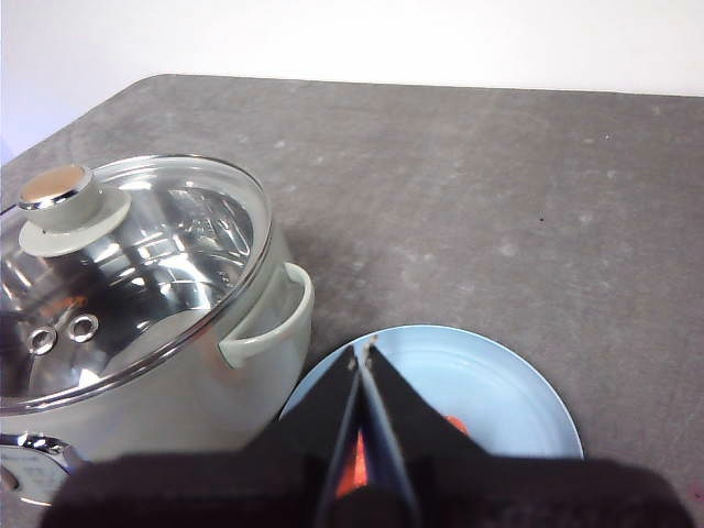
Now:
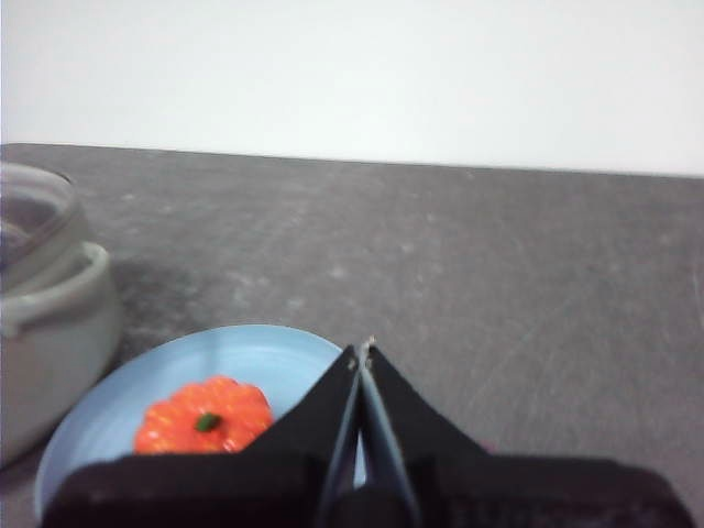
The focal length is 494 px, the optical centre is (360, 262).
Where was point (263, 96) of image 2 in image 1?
[410, 17]
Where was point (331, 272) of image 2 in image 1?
[500, 248]
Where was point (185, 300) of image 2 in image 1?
[354, 278]
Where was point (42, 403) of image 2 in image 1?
[261, 410]
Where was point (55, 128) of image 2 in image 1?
[197, 58]
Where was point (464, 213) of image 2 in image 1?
[654, 169]
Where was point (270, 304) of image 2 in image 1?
[439, 287]
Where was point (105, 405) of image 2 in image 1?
hidden
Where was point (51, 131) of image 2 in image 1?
[193, 61]
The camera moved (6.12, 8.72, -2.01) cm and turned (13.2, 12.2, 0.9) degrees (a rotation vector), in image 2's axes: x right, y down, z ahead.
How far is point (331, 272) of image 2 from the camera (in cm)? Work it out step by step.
In image 1: (500, 248)
Lens distortion: small
Corrected for the turn = (500, 248) rotated by (-13.2, -12.2, -0.9) degrees = (393, 361)
Disparity in y = 361 - 272 = 89 px
Pixels from centre = 361 - 262 = 99 px
Depth = (focal length × move down - pixels from centre × move ahead) / disparity = (494 × 8.72 - 99 × (-2.01)) / 89 = (4307.68 - (-198.99)) / 89 = 4506.67 / 89 = 50.6 cm
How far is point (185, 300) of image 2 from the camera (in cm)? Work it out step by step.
In image 1: (354, 278)
Lens distortion: small
Corrected for the turn = (354, 278) rotated by (-13.2, -12.2, -0.9) degrees = (245, 398)
Disparity in y = 398 - 300 = 98 px
Pixels from centre = 398 - 262 = 136 px
Depth = (focal length × move down - pixels from centre × move ahead) / disparity = (494 × 8.72 - 136 × (-2.01)) / 98 = (4307.68 - (-273.36)) / 98 = 4581.04 / 98 = 46.7 cm
